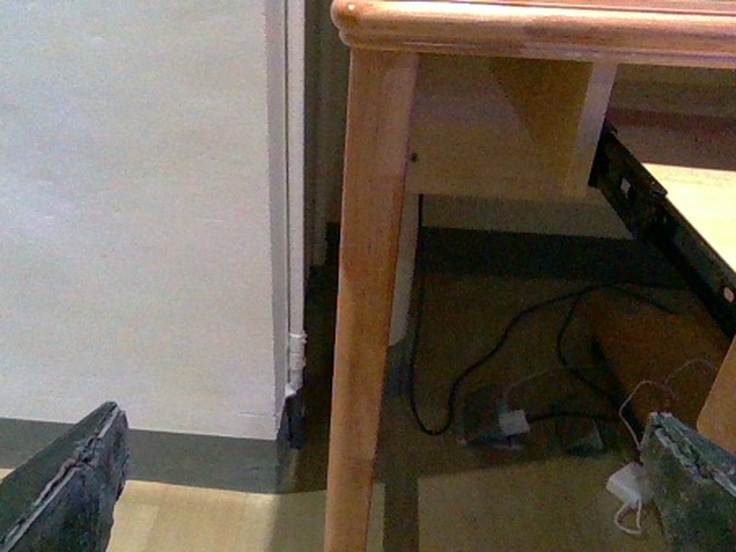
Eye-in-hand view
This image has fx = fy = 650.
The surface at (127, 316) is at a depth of 80.9 centimeters.
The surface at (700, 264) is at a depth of 29.4 centimeters.
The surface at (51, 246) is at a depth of 75.7 centimeters.
